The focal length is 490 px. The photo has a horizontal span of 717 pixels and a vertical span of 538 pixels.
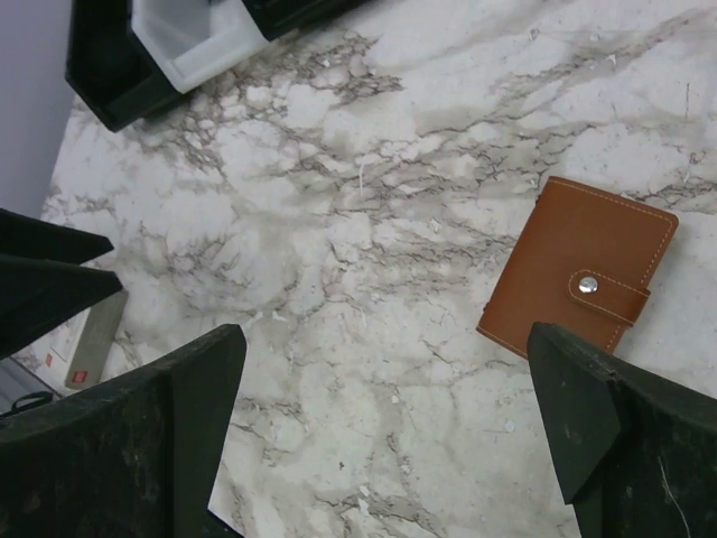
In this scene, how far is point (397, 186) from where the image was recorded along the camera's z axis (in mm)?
363

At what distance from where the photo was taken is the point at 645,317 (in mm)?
249

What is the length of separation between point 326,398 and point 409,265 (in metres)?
0.119

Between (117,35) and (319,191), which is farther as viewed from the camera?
(117,35)

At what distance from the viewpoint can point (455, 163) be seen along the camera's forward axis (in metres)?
0.336

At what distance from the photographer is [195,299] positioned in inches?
18.96

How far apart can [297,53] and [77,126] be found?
1.308ft

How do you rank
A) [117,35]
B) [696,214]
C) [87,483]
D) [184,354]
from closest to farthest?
1. [87,483]
2. [184,354]
3. [696,214]
4. [117,35]

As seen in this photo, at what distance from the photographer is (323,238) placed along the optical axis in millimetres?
397

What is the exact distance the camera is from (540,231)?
0.907 feet

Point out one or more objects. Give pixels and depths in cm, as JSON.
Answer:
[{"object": "holder", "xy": [580, 267], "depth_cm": 25.6}]

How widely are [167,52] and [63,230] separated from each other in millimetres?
204

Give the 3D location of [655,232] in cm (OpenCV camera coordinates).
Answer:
(15.5, -1.9, 23.7)

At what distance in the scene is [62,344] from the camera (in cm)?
54.7

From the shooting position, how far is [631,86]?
0.273 meters

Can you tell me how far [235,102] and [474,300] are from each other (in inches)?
12.82

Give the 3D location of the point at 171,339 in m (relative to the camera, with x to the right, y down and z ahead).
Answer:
(-0.180, 0.068, 0.493)

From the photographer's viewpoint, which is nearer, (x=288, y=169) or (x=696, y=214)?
(x=696, y=214)
